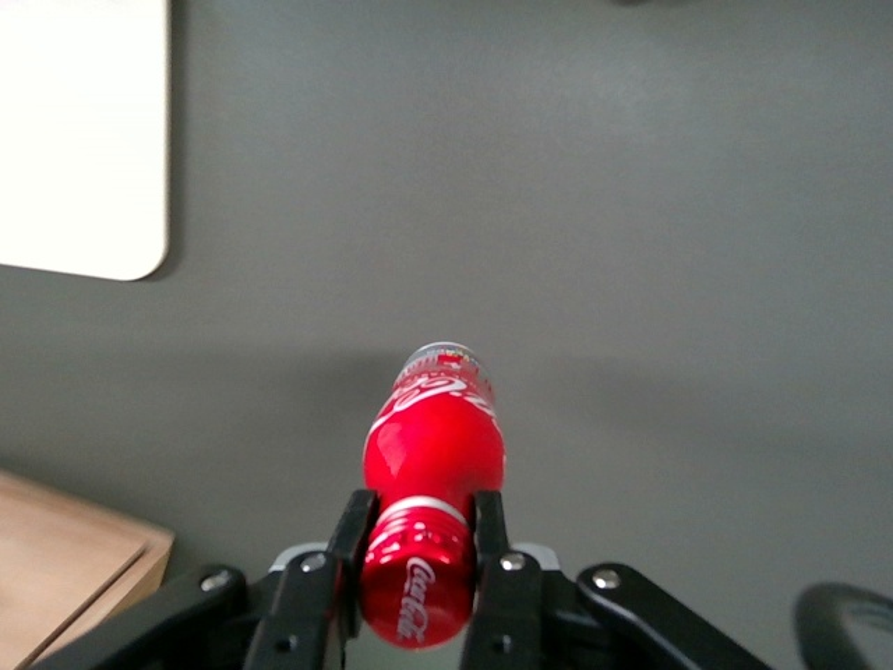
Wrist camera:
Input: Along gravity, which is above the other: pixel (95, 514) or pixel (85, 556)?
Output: Pixel (85, 556)
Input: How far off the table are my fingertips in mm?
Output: 291 mm
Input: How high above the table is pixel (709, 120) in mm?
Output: 0 mm
